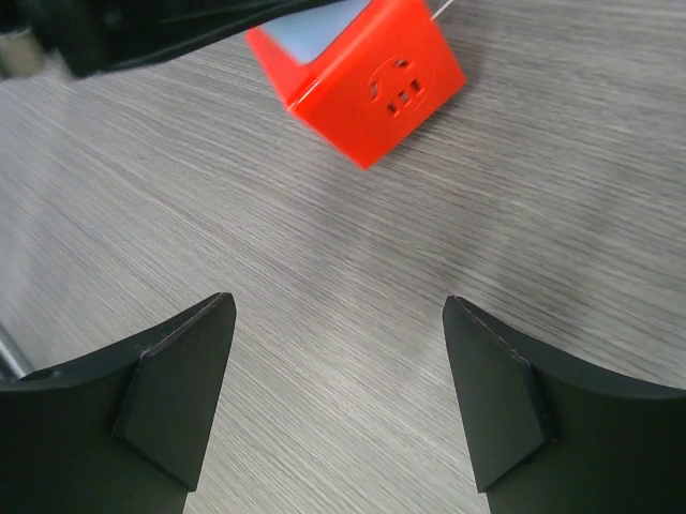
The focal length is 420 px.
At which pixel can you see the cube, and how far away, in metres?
[370, 81], 0.151 metres

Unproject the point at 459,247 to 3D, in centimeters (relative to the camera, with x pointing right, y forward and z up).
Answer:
(5.3, 19.5, 0.4)

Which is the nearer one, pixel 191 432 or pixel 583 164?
pixel 191 432

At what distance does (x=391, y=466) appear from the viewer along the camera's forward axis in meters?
0.213

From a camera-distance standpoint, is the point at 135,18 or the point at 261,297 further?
the point at 261,297

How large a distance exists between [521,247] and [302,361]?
13.4 centimetres

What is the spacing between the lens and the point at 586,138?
168 mm

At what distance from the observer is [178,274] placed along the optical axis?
11.77 inches

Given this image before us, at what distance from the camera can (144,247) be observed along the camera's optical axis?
12.59 inches

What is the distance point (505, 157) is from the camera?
18.4 cm

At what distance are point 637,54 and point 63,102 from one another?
0.437m

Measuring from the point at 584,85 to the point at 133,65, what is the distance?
16.4 centimetres

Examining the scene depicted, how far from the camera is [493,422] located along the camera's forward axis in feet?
0.331

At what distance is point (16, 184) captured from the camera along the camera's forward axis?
1.419ft

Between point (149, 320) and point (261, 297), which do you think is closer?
point (261, 297)

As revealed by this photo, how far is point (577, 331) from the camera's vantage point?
170mm

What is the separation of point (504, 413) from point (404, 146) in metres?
0.146

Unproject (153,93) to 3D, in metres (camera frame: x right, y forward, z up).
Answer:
(-0.143, 0.312, 0.122)
